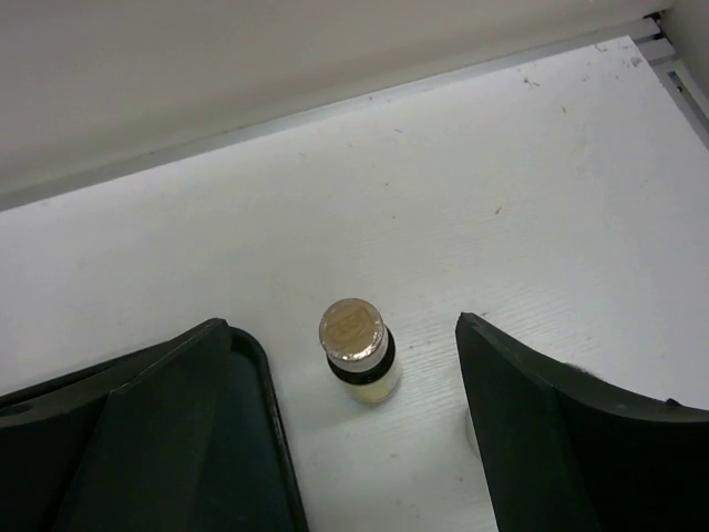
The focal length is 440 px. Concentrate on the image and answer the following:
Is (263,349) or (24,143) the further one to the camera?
(24,143)

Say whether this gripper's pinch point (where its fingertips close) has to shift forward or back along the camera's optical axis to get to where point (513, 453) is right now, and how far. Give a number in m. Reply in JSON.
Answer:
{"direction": "back", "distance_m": 0.051}

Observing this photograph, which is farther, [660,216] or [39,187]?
[39,187]

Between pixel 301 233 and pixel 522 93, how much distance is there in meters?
0.242

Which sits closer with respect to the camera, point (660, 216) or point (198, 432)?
point (198, 432)

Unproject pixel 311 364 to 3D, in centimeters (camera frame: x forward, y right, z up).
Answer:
(33.1, -3.4, -7.1)

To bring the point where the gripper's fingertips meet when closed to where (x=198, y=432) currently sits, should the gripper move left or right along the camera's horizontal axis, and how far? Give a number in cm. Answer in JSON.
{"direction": "left", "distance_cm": 3.9}

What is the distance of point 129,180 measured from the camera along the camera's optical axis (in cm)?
40.6

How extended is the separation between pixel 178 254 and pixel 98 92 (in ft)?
0.462

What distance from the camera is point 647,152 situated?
14.52 inches

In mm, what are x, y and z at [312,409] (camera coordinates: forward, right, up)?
(320, -32, -102)

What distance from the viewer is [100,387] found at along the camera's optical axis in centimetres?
8.7

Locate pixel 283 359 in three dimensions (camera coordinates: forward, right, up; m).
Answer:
(0.334, -0.056, -0.069)

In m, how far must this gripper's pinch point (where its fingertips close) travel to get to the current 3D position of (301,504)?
0.191

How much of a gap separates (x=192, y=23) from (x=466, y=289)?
0.280 meters

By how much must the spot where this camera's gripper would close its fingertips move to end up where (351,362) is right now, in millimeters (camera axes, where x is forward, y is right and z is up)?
(32, 3, -19)

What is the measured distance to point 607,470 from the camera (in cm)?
6.1

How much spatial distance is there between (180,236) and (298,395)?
0.174 m

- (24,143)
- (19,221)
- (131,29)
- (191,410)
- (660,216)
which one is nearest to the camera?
(191,410)

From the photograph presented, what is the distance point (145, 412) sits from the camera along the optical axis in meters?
0.091

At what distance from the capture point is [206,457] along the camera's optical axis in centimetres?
31.4

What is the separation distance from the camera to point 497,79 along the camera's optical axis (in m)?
0.409

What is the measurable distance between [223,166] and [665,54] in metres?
0.428

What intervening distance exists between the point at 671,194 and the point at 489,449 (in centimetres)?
34.4

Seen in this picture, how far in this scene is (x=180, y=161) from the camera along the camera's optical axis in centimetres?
40.7

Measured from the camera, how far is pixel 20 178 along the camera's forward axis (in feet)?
1.366

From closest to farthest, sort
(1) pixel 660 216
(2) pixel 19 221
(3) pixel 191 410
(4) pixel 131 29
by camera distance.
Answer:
(3) pixel 191 410
(4) pixel 131 29
(1) pixel 660 216
(2) pixel 19 221
